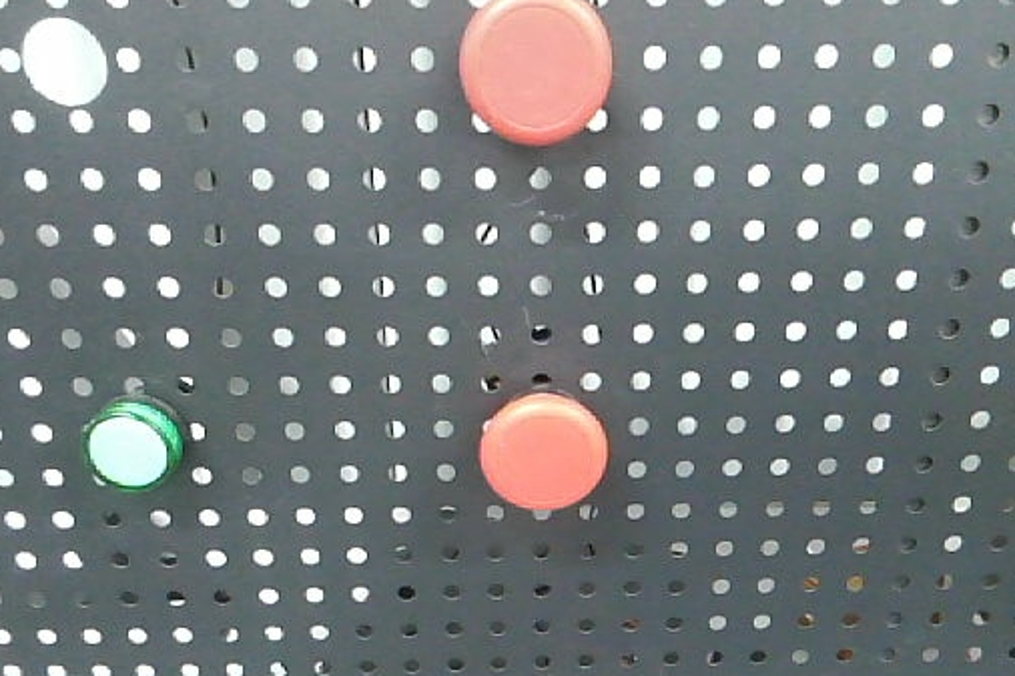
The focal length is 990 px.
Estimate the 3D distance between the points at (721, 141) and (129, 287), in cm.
17.9
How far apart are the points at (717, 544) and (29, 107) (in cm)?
24.6
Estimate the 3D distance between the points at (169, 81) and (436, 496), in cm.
14.5
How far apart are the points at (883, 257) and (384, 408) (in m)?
0.16
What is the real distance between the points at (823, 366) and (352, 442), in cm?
15.2
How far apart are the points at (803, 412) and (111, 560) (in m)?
0.24
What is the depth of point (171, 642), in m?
0.35
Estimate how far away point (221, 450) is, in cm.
31.9
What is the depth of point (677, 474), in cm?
32.6
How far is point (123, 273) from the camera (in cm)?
29.4
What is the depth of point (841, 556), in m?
0.34
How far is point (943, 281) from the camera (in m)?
0.30
